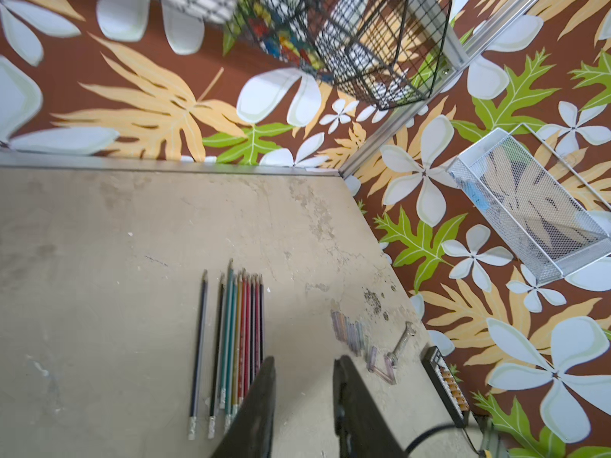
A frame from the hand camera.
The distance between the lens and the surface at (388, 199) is 0.77 meters.
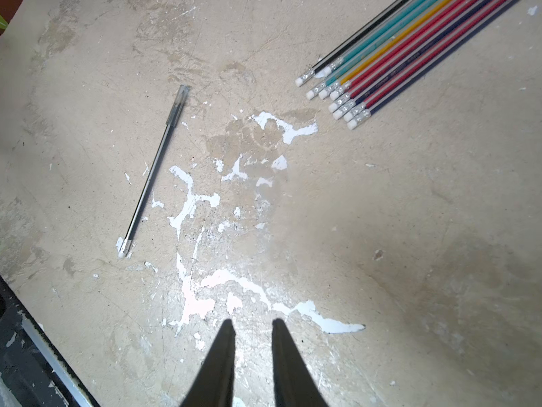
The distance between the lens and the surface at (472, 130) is 0.20 meters.
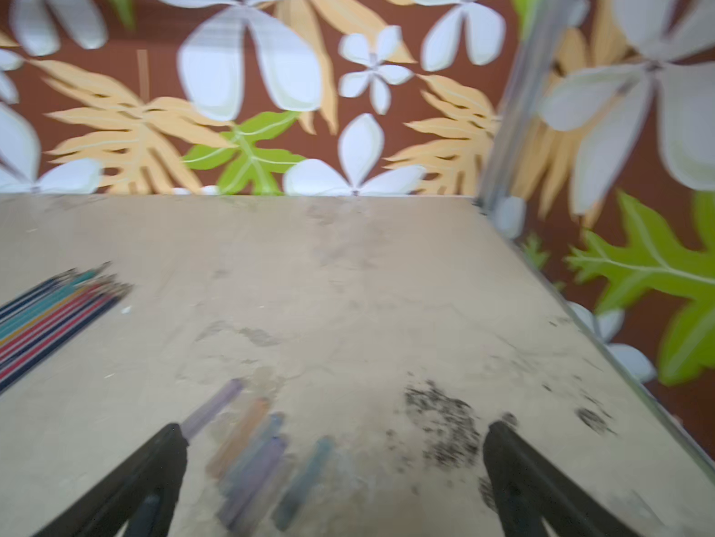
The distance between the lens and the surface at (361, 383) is 0.23 meters.
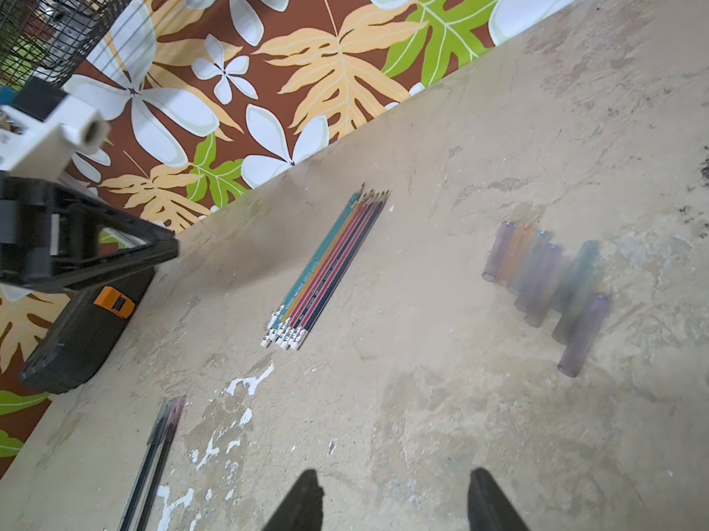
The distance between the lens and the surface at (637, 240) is 0.20 meters.
